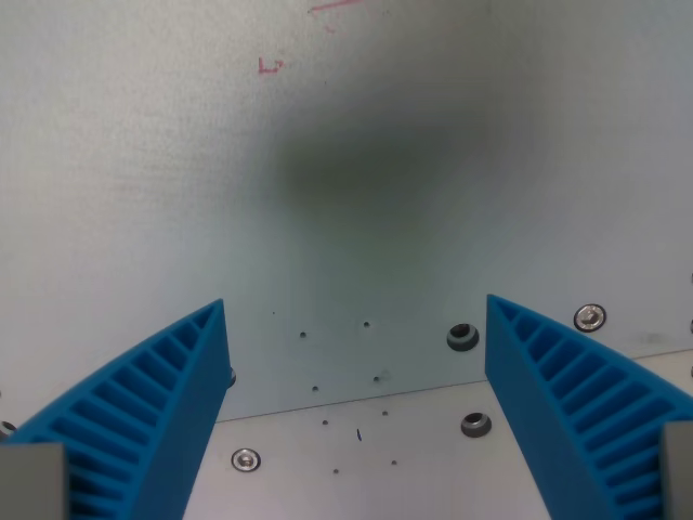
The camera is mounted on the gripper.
### Depth estimate for the point at (605, 16), please.
Options: 304 millimetres | 431 millimetres
304 millimetres

### Depth estimate for the point at (332, 180), please.
Options: 951 millimetres | 333 millimetres | 563 millimetres
333 millimetres

### Depth estimate for the point at (20, 316), please.
Options: 362 millimetres | 788 millimetres
362 millimetres

